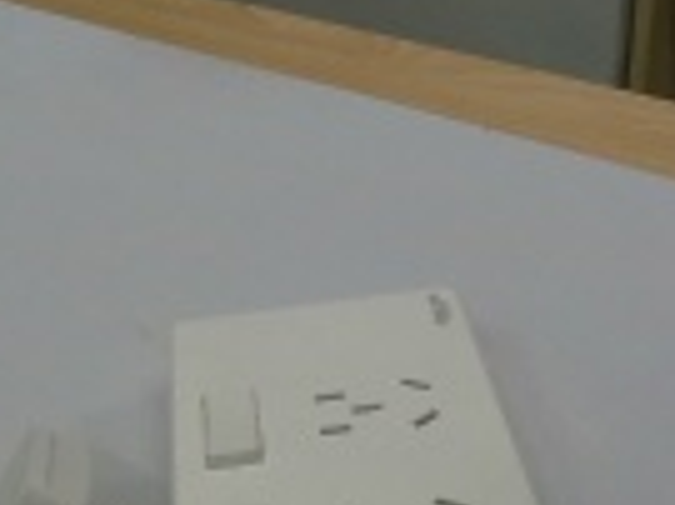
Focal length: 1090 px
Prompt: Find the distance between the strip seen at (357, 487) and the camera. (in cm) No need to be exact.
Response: 26 centimetres

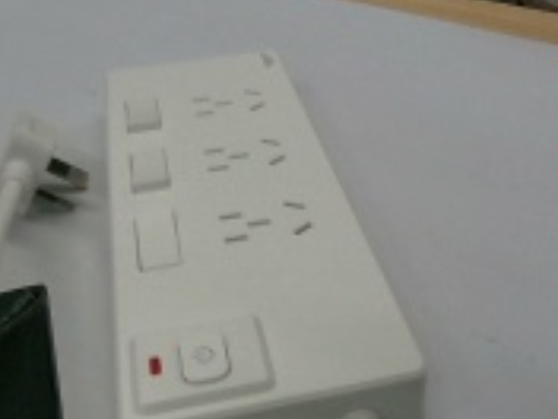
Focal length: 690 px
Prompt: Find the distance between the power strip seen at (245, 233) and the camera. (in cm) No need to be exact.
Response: 24 centimetres

